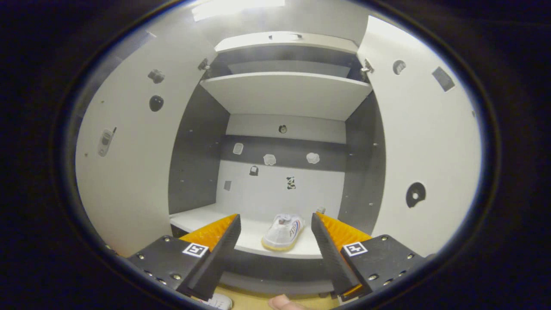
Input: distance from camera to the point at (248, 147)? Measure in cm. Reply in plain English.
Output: The image puts the point at (248, 147) at a depth of 54.6 cm.
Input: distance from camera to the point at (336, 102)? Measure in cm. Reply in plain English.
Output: The z-distance from the camera to the point at (336, 102) is 38.7 cm.
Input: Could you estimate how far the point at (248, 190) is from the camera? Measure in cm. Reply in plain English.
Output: The point at (248, 190) is at a depth of 52.8 cm.
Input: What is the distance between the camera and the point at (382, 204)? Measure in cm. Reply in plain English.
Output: Looking through the camera, the point at (382, 204) is about 18.8 cm away.
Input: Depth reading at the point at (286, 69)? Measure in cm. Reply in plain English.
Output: The distance from the camera to the point at (286, 69) comes out to 42.8 cm.
